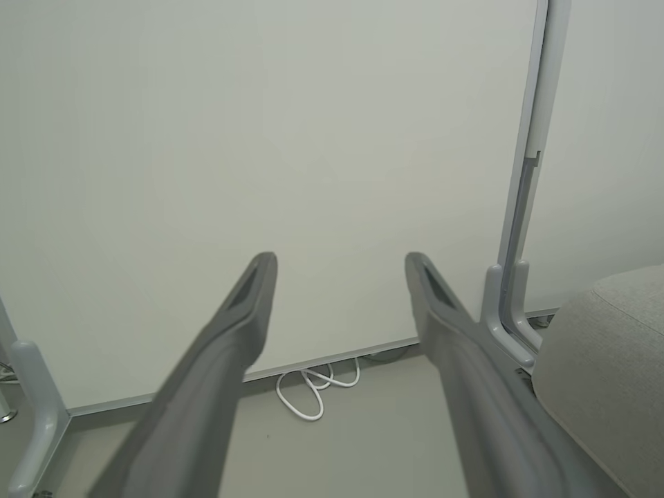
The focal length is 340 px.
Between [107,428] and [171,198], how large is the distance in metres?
0.52

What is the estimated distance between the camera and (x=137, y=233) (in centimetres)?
56.3

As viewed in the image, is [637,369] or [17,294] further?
[17,294]

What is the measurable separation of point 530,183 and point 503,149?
11.6 centimetres

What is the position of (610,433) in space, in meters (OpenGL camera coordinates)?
(0.381, -0.254, -0.432)

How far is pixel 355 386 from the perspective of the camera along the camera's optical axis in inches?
30.67

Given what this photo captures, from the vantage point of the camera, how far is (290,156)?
1.880 ft

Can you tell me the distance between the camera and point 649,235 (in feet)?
2.88

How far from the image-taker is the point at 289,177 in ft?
1.92

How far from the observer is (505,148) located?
2.181 feet

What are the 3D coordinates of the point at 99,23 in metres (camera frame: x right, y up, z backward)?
(-0.315, 0.305, -0.447)

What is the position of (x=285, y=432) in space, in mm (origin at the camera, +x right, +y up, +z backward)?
(-91, -364, -680)

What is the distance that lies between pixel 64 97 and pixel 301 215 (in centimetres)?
38.4

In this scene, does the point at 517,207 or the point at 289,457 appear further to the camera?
the point at 517,207

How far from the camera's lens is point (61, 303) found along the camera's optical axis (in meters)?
0.58

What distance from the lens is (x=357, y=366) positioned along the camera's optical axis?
82.6 cm

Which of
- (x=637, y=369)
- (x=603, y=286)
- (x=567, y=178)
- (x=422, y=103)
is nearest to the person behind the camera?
(x=637, y=369)

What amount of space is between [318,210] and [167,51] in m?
0.33

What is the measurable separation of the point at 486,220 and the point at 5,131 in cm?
84.4

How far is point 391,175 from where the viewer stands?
0.63 meters

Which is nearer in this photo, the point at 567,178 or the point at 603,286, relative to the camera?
the point at 603,286

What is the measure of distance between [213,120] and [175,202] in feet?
0.48

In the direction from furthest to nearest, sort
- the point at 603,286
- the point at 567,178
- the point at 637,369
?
the point at 567,178, the point at 603,286, the point at 637,369
